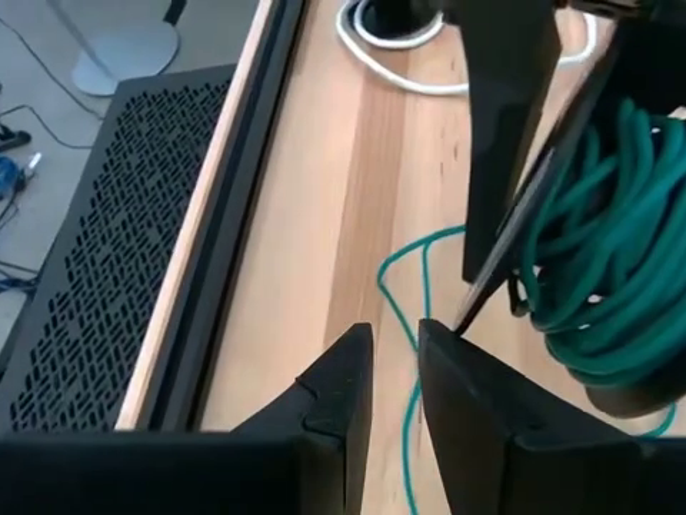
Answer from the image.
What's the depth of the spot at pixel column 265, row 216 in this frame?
261 mm
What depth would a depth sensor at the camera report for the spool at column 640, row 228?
74 mm
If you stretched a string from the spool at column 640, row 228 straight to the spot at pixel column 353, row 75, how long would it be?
261 mm
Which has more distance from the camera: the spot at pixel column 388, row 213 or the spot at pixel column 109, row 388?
the spot at pixel column 109, row 388
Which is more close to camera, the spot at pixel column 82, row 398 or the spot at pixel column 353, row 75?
the spot at pixel column 353, row 75
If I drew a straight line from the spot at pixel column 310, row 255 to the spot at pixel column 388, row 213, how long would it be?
46 mm
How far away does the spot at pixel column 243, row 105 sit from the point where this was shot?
282 mm
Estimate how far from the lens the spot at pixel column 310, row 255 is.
243 mm
